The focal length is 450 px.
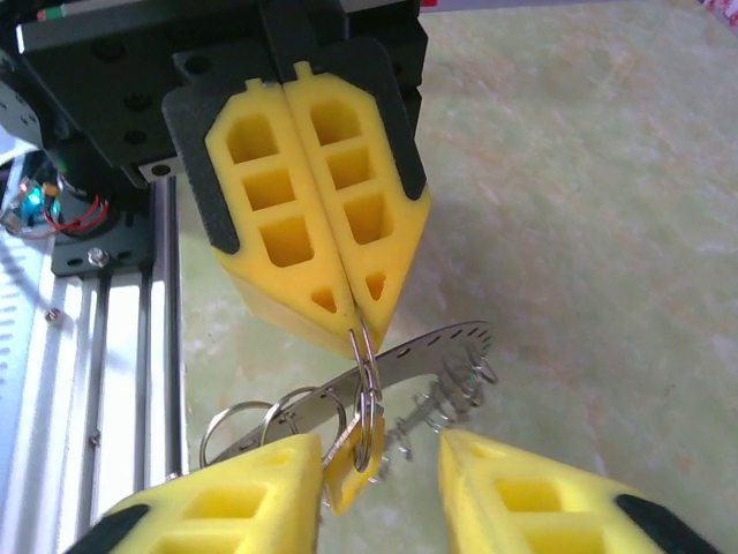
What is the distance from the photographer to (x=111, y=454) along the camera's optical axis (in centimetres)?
27.6

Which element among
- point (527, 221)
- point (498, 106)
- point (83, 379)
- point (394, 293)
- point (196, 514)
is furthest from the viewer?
point (498, 106)

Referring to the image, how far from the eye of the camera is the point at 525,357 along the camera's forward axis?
1.069ft

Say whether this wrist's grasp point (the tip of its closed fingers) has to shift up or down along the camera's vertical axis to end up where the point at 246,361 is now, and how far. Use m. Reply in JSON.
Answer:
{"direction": "down", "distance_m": 0.021}

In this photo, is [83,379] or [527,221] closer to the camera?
[83,379]

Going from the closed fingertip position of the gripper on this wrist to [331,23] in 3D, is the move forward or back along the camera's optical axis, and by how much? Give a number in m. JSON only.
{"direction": "forward", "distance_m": 0.017}

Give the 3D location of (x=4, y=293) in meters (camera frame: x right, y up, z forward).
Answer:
(-0.268, -0.012, 0.323)

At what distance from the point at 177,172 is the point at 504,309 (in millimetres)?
263

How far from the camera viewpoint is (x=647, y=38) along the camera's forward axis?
1.849 ft

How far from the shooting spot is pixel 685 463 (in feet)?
0.965

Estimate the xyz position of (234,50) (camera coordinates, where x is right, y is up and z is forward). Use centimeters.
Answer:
(-3.3, 5.5, 10.7)

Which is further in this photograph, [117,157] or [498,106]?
[498,106]

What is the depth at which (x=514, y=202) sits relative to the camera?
0.404 meters

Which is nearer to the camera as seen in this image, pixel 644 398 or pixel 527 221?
pixel 644 398

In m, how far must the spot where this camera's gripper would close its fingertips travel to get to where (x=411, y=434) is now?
0.211

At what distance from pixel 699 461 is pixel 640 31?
0.535m

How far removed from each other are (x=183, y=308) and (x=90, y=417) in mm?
90

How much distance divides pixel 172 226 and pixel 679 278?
1.390 feet

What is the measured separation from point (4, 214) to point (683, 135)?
63.3 cm

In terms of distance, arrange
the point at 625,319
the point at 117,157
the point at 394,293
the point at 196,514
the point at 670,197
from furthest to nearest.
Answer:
1. the point at 670,197
2. the point at 625,319
3. the point at 117,157
4. the point at 394,293
5. the point at 196,514

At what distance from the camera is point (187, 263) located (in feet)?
1.136

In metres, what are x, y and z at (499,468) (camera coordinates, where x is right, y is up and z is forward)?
(0.021, -0.031, 0.073)

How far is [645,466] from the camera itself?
0.955ft

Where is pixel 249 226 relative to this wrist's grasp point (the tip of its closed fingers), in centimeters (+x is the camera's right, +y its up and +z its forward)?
(-2.8, 4.8, 0.5)

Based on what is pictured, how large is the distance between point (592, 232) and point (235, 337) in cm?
30.9

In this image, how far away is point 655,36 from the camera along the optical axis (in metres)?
0.568

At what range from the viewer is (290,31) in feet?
0.340
